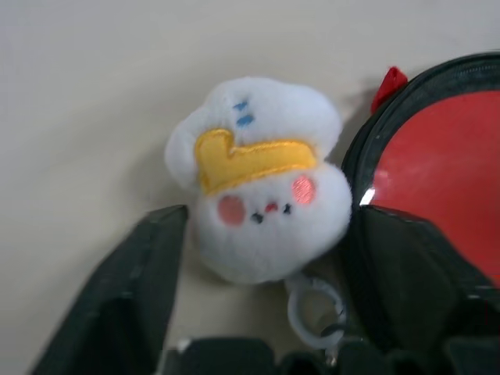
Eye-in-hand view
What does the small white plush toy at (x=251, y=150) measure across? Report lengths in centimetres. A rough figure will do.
5 centimetres

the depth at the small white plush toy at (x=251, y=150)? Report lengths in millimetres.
93 millimetres

